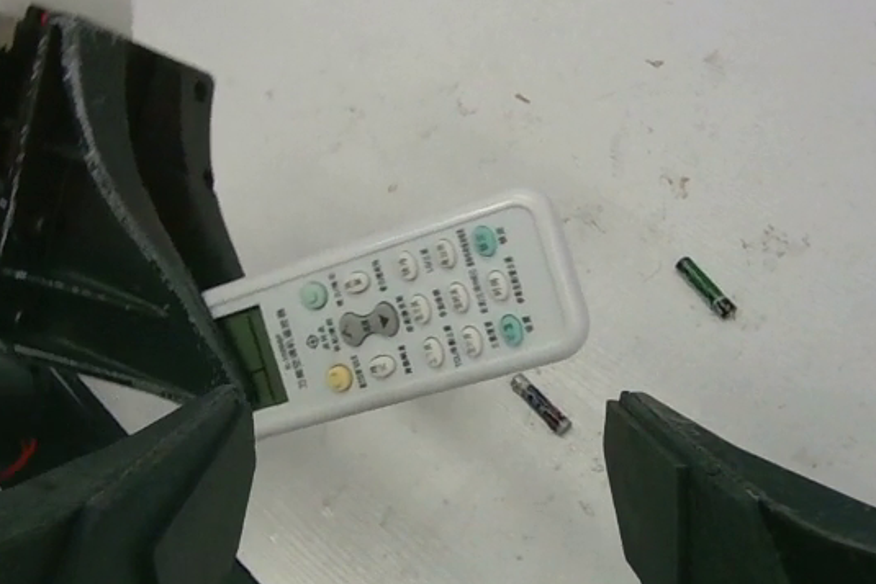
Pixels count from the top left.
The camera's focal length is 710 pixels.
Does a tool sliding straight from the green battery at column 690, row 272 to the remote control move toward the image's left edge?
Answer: yes
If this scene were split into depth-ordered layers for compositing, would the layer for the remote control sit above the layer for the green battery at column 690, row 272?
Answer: yes
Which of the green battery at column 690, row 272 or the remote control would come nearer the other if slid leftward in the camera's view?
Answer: the green battery
